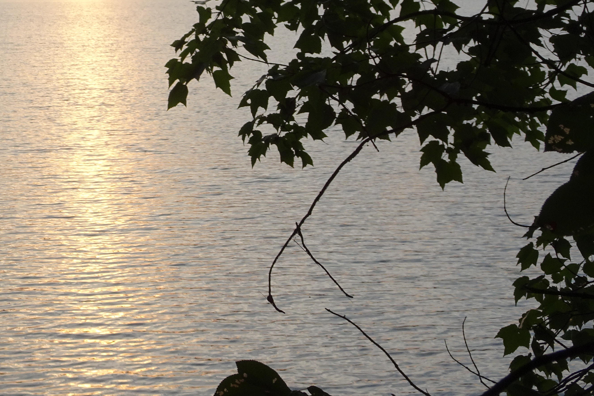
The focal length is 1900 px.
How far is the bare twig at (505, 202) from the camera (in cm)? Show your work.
Opposite edges: (506, 178), (527, 228)
Physical span ≈ 9.2 cm
Apparent span = √((527 − 506)² + (228 − 178)²) = 54 px
Distance from the camera = focal length × physical span ÷ apparent span = 1900 × 9.2 ÷ 54 = 323.7 cm
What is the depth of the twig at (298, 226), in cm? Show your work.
Opposite edges: (365, 139), (348, 297)
Physical span ≈ 31.1 cm
Apparent span = √((365 − 348)² + (297 − 139)²) = 159 px
Distance from the camera = focal length × physical span ÷ apparent span = 1900 × 31.1 ÷ 159 = 371.6 cm
